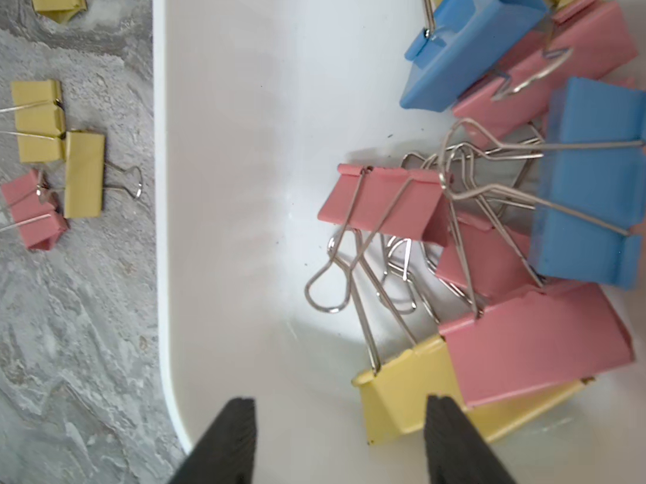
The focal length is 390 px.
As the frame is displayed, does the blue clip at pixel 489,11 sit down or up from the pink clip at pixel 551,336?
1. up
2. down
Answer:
1
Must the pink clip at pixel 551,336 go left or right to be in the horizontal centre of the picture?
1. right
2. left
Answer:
2
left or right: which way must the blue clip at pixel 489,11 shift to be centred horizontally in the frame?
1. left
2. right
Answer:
1
